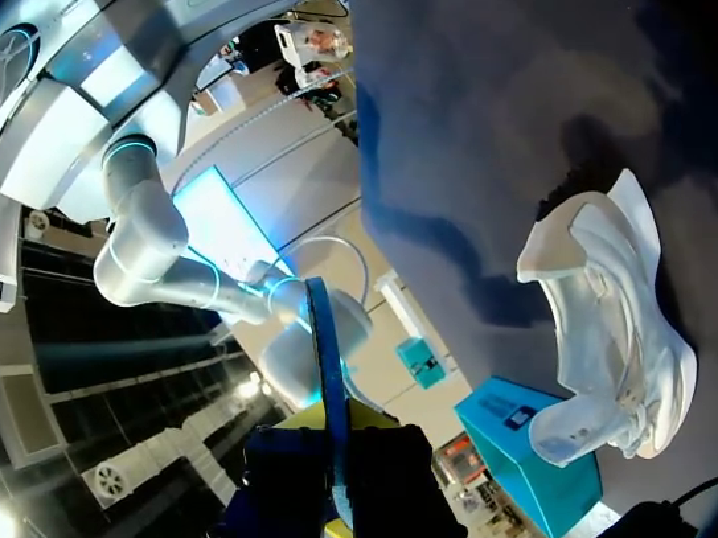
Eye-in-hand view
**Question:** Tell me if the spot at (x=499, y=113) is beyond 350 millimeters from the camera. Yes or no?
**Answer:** No

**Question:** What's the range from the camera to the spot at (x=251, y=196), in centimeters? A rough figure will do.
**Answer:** 224 centimeters

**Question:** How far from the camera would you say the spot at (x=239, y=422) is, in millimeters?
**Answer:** 5161 millimeters

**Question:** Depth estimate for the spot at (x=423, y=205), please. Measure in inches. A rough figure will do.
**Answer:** 20 inches

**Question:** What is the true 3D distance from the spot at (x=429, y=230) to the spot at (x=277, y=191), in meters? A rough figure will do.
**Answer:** 2.01 meters

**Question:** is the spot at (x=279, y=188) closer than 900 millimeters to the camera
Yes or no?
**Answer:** No

